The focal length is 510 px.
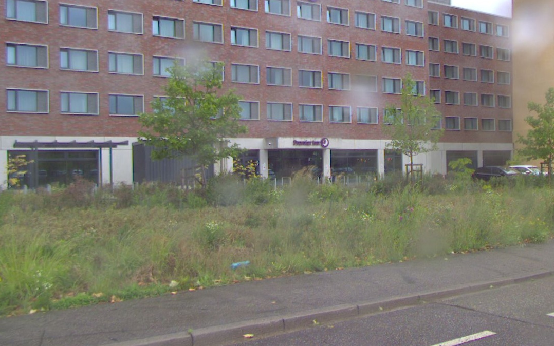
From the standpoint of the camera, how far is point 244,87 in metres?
43.0

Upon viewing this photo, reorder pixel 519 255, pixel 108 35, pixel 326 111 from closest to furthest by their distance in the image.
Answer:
pixel 519 255
pixel 108 35
pixel 326 111

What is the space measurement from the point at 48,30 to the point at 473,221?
1346 inches

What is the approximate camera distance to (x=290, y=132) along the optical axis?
45.2 metres

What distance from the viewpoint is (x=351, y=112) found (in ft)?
159

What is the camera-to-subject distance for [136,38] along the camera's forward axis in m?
38.7

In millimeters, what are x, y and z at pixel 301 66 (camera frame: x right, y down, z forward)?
(2311, -9324, 45956)

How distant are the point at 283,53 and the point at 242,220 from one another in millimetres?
34440

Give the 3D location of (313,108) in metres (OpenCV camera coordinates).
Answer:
(3.39, -5.78, 46.45)

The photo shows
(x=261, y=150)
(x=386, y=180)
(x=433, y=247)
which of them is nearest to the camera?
(x=433, y=247)

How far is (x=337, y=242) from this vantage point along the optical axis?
8234 mm

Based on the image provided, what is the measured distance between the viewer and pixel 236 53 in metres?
42.6

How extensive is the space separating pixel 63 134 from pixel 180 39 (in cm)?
1121

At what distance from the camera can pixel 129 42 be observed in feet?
126

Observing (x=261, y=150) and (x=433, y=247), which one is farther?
(x=261, y=150)

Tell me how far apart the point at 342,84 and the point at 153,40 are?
709 inches

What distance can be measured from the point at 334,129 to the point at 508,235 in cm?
3761

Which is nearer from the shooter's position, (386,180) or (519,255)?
(519,255)

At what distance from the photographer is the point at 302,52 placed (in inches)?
1798

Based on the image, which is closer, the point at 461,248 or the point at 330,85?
the point at 461,248

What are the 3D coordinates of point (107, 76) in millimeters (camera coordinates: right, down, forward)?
(-12426, -6803, 37751)

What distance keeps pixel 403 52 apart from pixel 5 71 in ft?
120

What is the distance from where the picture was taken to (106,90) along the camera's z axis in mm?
37886
